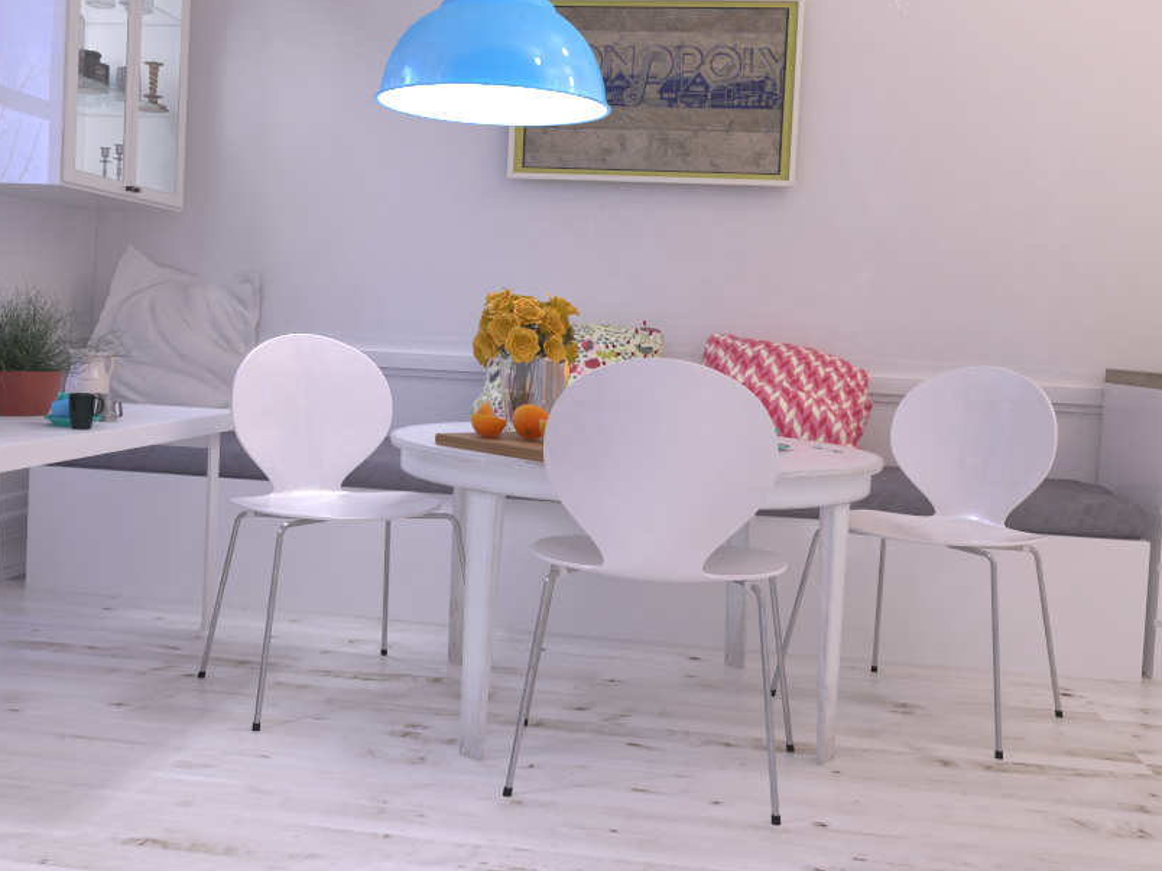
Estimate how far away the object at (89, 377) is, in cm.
354.0
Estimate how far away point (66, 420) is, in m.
2.851
